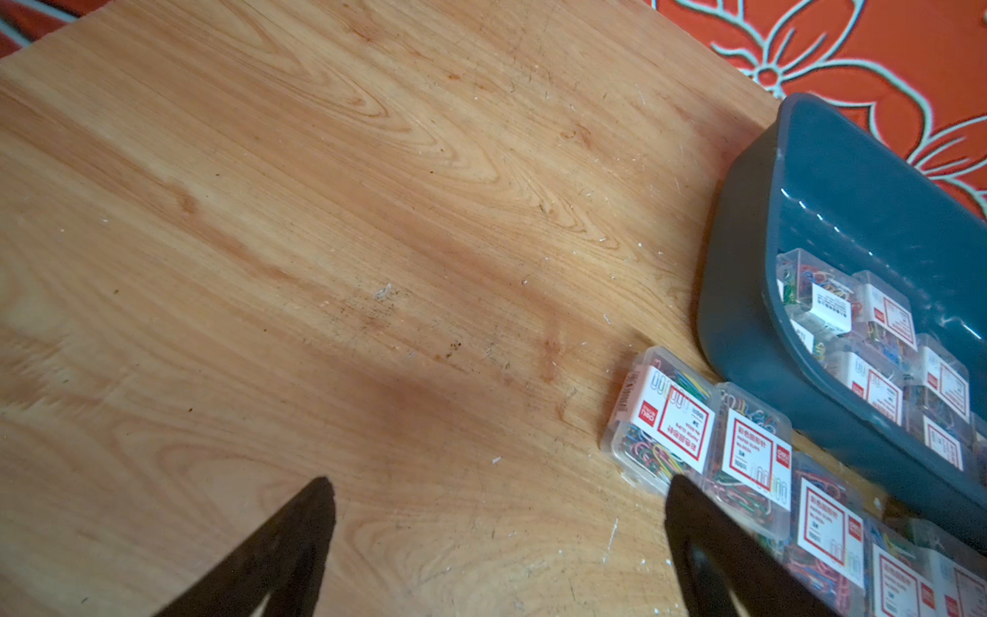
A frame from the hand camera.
**Question:** How much should the hand move in the plane perpendicular to the gripper's axis to point right at the dark teal plastic tray at x=749, y=278? Report lengths in centimetres. A rough figure will do. Spell it out.
**Answer:** Fourteen centimetres right / one centimetre up.

**Question:** Give the along-axis distance from the fingertip plane to the dark teal plastic tray at x=749, y=278. Report lengths in centimetres. A rough figure will do. Spell it out.
**Answer:** Twelve centimetres.

